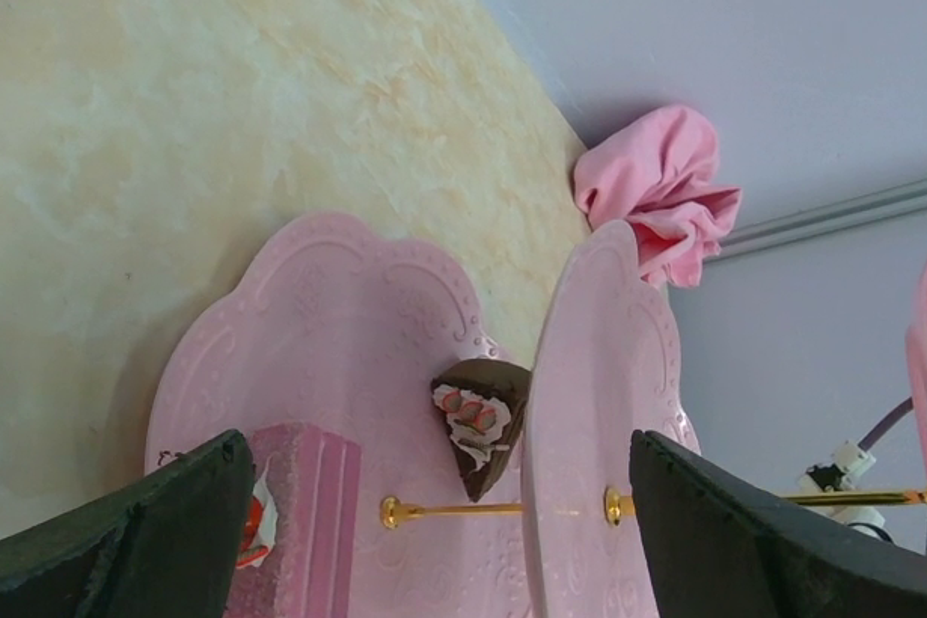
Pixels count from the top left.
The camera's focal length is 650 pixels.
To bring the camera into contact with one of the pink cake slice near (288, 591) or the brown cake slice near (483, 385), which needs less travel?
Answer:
the pink cake slice
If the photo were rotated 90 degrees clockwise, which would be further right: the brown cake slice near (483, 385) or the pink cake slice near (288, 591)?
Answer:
the brown cake slice
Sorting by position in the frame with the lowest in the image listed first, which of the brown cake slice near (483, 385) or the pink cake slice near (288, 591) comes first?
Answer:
the pink cake slice
